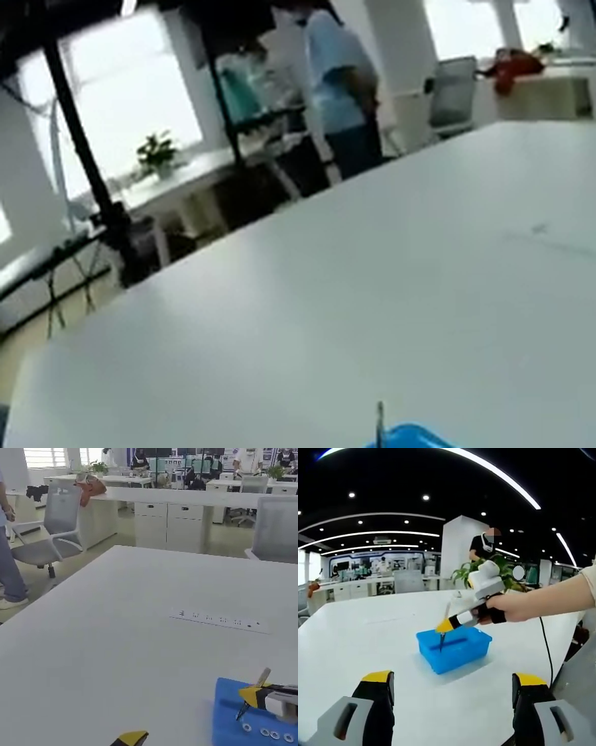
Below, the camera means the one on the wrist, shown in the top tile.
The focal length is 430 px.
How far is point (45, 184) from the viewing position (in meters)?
3.829

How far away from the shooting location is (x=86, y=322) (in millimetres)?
597

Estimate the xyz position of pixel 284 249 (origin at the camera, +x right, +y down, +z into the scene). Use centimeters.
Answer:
(-1.9, 3.4, 57.8)

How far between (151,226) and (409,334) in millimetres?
1832

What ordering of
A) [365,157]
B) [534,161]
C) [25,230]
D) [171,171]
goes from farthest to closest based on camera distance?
[25,230]
[171,171]
[365,157]
[534,161]

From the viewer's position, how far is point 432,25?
4.714m

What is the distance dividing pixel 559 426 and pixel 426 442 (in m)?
0.094

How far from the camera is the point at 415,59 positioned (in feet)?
13.089

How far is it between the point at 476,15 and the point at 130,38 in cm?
423.2

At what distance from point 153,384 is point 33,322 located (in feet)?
14.349

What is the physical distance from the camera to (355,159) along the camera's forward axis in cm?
212.7

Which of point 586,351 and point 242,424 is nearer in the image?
point 586,351

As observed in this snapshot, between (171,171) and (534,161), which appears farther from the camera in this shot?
(171,171)

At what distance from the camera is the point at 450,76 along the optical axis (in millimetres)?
2053

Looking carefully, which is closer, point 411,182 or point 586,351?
point 586,351

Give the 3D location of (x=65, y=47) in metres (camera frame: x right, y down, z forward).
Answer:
(-2.422, -1.860, 3.697)

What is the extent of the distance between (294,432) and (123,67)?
4.521m

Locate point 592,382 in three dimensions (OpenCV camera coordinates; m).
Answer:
(0.167, 0.086, 0.191)

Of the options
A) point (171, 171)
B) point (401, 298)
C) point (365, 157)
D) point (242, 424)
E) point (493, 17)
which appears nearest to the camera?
point (242, 424)

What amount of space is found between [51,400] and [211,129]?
4289mm

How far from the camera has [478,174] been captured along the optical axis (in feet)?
2.065

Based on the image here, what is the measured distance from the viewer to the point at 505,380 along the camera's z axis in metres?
0.223

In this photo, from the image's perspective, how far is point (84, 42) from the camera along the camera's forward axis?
3774 mm
